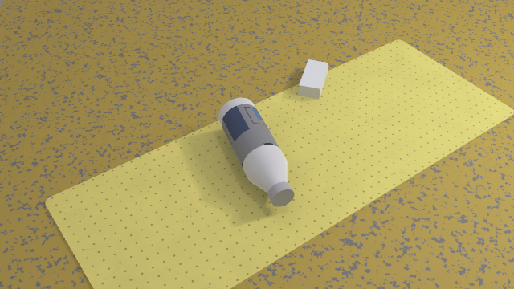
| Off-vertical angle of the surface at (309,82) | 89° |
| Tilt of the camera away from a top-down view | 46° |
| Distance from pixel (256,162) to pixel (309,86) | 8 inches |
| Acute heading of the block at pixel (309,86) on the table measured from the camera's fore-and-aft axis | 15° |
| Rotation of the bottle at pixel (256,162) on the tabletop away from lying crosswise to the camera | 69° |
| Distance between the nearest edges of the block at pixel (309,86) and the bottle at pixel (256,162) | 4 inches |
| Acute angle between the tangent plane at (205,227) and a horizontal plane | 0° |
